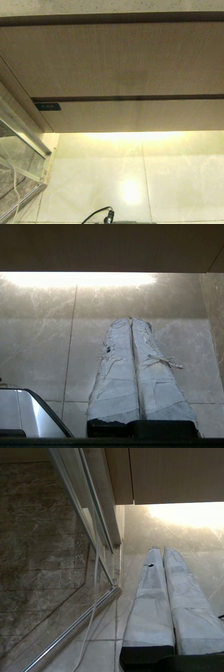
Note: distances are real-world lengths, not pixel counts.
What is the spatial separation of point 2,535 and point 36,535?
0.128 m

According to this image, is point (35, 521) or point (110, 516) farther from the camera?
point (35, 521)

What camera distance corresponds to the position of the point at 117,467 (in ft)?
1.813

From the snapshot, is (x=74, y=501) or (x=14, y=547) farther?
(x=14, y=547)

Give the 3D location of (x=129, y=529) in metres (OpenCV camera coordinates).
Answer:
(0.072, -0.122, 0.855)

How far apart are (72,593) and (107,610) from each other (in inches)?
4.96

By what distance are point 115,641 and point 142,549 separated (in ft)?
1.140

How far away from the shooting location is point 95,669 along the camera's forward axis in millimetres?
612

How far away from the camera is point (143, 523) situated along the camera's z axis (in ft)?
2.828

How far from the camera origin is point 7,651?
2.128 feet

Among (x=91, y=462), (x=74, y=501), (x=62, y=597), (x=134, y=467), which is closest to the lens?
(x=74, y=501)

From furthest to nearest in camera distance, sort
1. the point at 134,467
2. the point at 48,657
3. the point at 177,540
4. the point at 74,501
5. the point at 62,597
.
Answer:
the point at 177,540
the point at 62,597
the point at 48,657
the point at 134,467
the point at 74,501

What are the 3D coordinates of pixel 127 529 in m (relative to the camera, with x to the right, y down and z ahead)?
(0.063, -0.121, 0.857)

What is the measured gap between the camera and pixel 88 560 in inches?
30.91

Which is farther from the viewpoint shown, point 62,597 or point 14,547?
point 14,547

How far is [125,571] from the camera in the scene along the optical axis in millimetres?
770

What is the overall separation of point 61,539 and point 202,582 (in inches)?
21.25

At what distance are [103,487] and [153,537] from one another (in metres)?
0.346

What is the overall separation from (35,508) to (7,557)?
23.1 centimetres

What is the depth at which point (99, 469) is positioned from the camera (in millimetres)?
505

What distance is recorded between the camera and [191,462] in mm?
519

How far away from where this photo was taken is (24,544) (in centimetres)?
83.5

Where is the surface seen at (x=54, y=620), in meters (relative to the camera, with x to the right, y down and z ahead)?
(-0.173, 0.184, 0.677)
